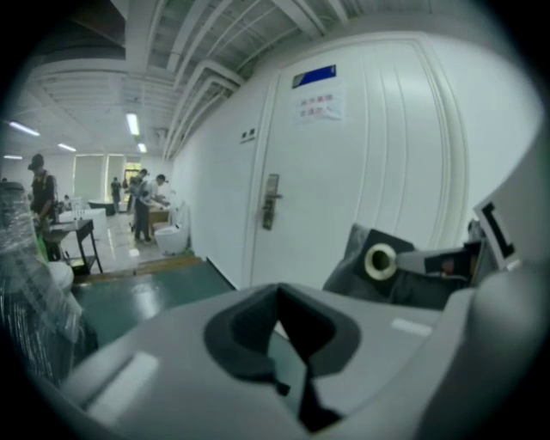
- measured distance the metal handle @ (270, 200) to pixel (227, 131): 1.001 m
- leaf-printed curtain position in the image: no leaf-printed curtain in this image
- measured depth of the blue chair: no blue chair in this image
- the white panelled door @ (357, 172) depth: 0.456 m
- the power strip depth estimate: power strip not visible
- pale round collar position in the image: (381, 260)
- the white paper notice or pixel (216, 219) in front: the white paper notice
